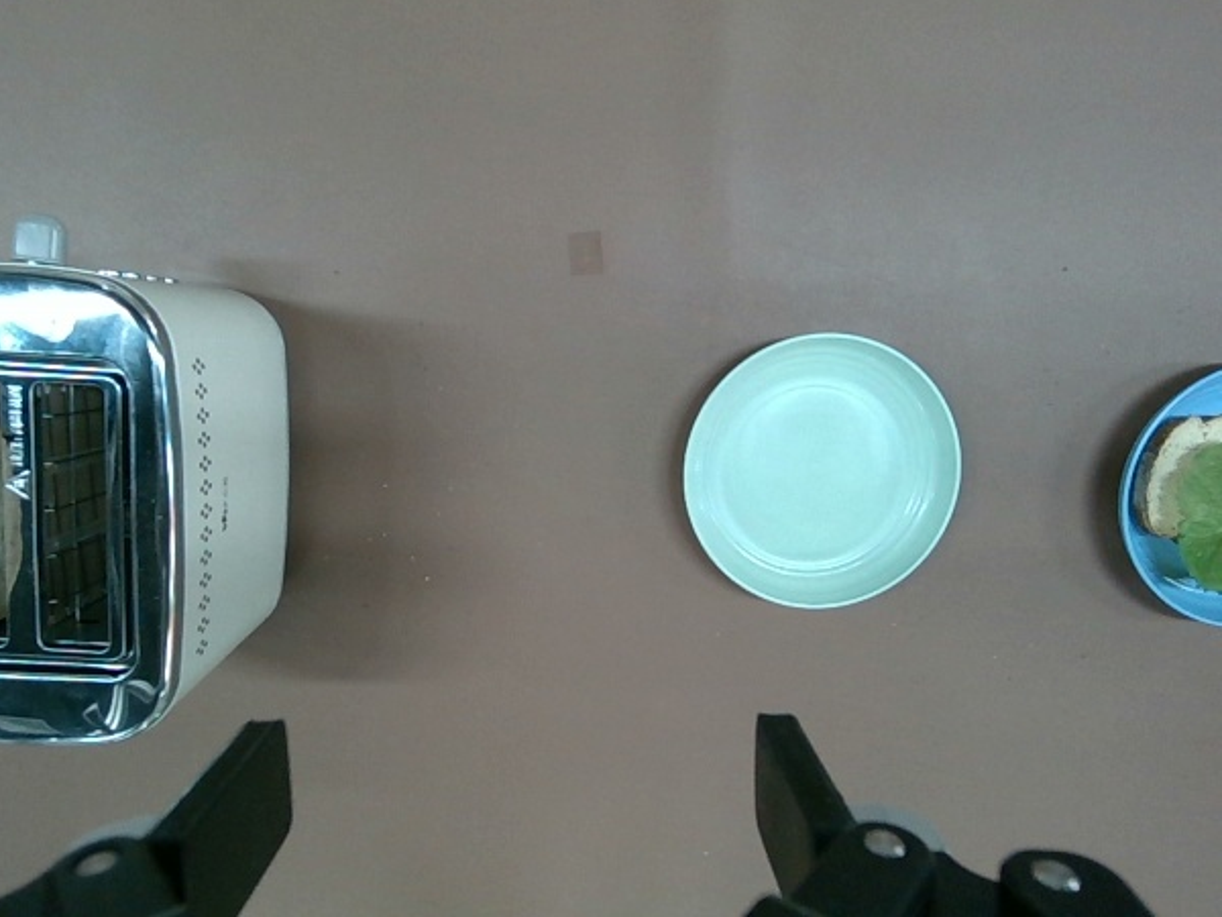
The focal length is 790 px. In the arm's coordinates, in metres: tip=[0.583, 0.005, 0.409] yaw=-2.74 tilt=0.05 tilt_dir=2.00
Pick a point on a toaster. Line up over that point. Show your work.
Toaster: pixel (129, 388)
Spot straight below the gripper: (562, 440)
Error right in the image ≈ -0.208 m
Error up in the image ≈ 0.058 m
Image right, in the arm's axes = (cos(yaw), sin(yaw)) = (cos(-2.74), sin(-2.74)) = (-0.920, -0.391)
Image up, in the arm's axes = (-sin(yaw), cos(yaw)) = (0.391, -0.920)
Move = error right × image right + error up × image up = -0.208 × (-0.920, -0.391) + 0.058 × (0.391, -0.920) = (0.214, 0.028) m
Goal = tip + move = (0.583, 0.005) + (0.214, 0.028) = (0.797, 0.033) m
Length of the move = √(0.214² + 0.028²) = 0.216 m
Lined up to begin with (within 0.02 m)? 0.216 ≥ 0.02, so no
